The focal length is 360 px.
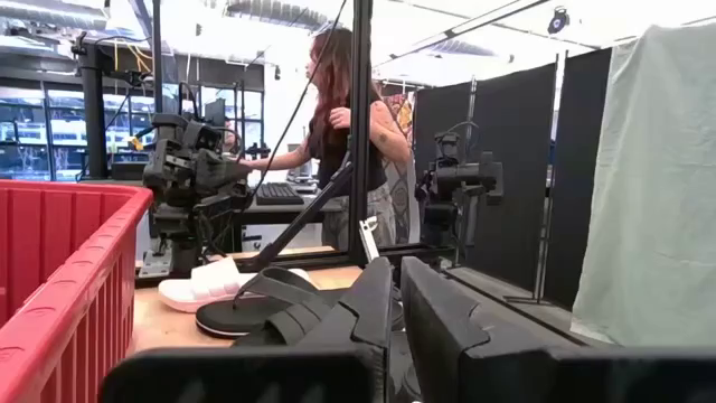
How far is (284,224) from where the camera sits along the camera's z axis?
4.435 feet

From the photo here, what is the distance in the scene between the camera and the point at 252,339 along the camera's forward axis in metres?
0.453

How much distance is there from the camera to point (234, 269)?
69.2cm

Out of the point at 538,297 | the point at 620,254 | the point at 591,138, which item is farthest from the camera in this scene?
the point at 538,297

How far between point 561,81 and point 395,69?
2180 mm

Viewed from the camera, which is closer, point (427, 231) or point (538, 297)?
point (427, 231)

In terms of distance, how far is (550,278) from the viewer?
2.832 meters

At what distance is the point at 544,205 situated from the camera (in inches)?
109.55

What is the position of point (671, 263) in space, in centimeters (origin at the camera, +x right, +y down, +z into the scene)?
(156.8, 29.4, 180.5)

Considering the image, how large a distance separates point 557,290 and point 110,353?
10.106 ft

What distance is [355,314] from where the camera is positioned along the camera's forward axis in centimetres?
6.9

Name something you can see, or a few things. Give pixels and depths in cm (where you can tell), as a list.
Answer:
- person (348, 134)
- pale grey-green curtain (660, 168): 182.8 cm

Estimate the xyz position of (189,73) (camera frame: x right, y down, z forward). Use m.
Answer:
(-2.204, -1.697, 4.623)

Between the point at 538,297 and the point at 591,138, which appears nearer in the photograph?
the point at 591,138

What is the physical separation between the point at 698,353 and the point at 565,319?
3.230 meters

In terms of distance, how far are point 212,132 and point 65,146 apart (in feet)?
17.241

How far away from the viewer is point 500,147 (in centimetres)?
305.4

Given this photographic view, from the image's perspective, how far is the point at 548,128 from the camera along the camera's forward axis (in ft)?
8.797
